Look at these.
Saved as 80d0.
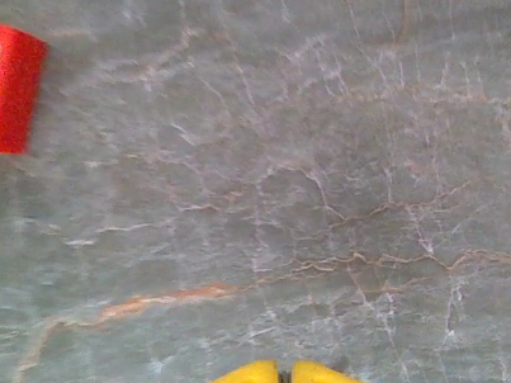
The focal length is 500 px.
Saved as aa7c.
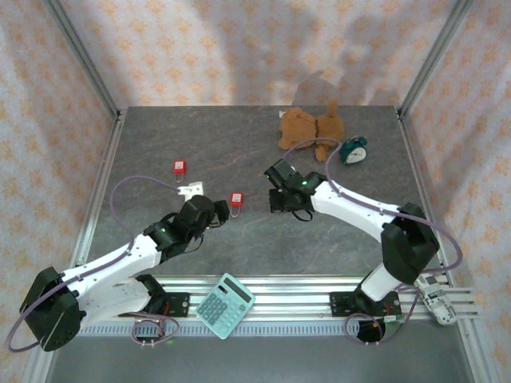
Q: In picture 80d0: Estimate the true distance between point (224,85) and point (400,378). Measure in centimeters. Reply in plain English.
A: It's about 12.5 centimetres.
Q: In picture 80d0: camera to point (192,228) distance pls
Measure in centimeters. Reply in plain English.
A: It's roughly 18.9 centimetres from the lens.
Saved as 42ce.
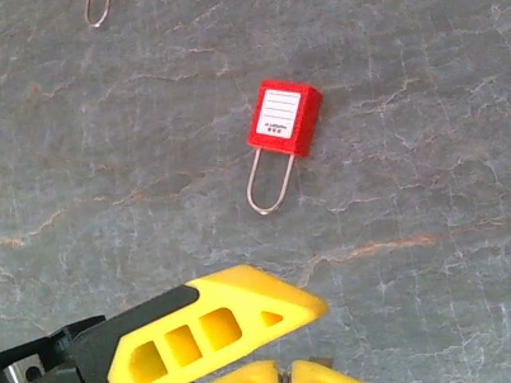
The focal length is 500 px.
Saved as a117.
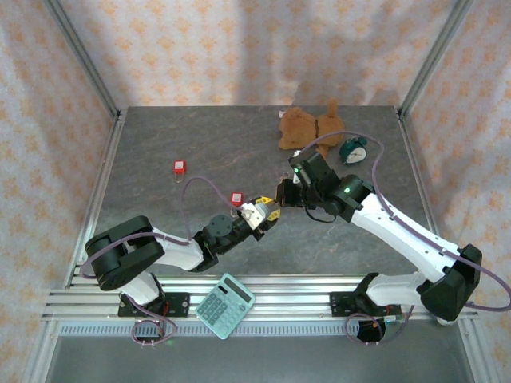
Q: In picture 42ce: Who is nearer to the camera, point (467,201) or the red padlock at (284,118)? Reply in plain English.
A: It's point (467,201).
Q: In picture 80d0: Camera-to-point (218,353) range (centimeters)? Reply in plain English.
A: 18.8 centimetres from the camera.
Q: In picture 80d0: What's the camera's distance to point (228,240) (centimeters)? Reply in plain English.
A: Maybe 18.6 centimetres.
